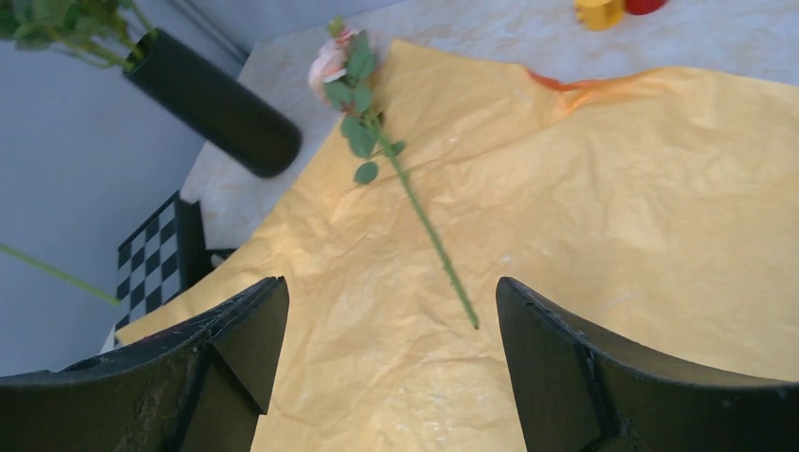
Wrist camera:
If I flick the black vase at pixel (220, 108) sideways toward whichever left-or-right border of the image is farthest, does it go right or left?
Right
Sweeping left in the camera image, does the gripper travel away from or toward the black vase?
Toward
